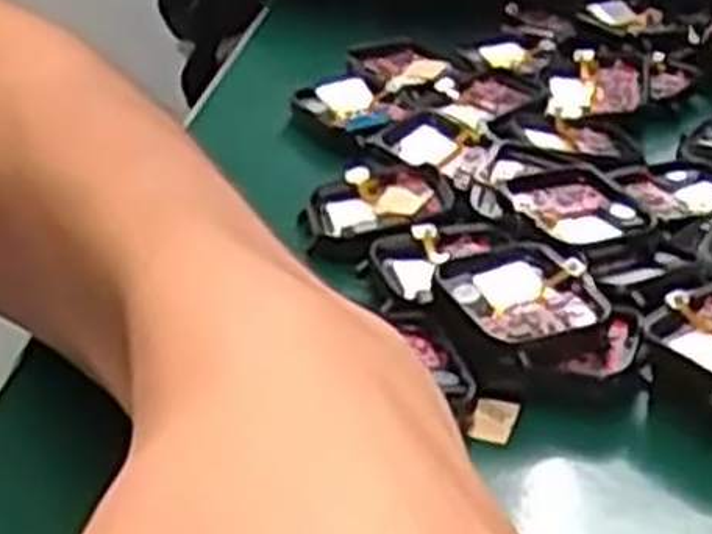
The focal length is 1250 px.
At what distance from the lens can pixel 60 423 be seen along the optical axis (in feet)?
0.984

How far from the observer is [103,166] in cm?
28.1

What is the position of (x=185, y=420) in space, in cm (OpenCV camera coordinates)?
(-2.5, 2.3, 19.3)

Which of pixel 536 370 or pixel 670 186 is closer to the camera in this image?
pixel 536 370

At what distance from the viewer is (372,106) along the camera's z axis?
45.5 cm

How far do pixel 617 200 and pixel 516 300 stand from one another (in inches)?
2.61

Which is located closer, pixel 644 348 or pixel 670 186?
pixel 644 348

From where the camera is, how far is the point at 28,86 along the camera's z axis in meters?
0.327

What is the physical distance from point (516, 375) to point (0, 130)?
14.0cm

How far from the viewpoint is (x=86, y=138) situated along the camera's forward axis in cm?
30.0

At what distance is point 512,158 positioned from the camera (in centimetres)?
40.2

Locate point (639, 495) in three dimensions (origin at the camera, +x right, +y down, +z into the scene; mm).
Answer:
(67, 54, 289)

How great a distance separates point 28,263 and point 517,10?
0.975 feet

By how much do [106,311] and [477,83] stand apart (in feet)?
0.814

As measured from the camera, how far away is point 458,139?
1.401ft

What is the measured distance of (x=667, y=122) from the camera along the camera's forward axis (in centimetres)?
45.4

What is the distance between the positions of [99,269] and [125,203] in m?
0.015

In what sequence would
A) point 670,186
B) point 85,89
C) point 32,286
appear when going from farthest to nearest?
point 670,186, point 85,89, point 32,286

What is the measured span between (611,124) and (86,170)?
218 millimetres

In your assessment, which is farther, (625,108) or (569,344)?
(625,108)

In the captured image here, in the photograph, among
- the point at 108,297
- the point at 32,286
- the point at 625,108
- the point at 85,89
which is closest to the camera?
the point at 108,297

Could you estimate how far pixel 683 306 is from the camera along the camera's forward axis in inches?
12.36

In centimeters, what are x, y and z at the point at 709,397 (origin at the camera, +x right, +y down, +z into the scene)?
(8.4, 3.1, 28.9)
